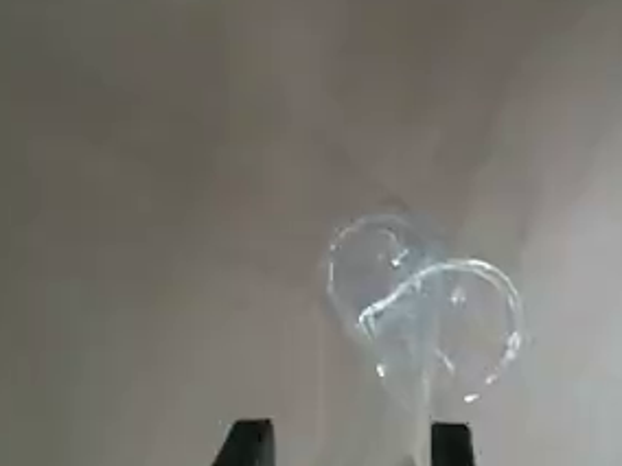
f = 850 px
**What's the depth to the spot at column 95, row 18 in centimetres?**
about 25.1 centimeters

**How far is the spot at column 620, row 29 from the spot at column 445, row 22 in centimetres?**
about 7.1 centimeters

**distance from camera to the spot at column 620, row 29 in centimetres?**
about 29.9 centimeters

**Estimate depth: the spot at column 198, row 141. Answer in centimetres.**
about 27.1 centimeters

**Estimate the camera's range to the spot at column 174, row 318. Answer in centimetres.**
about 28.8 centimeters

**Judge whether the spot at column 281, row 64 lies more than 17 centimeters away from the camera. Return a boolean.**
true

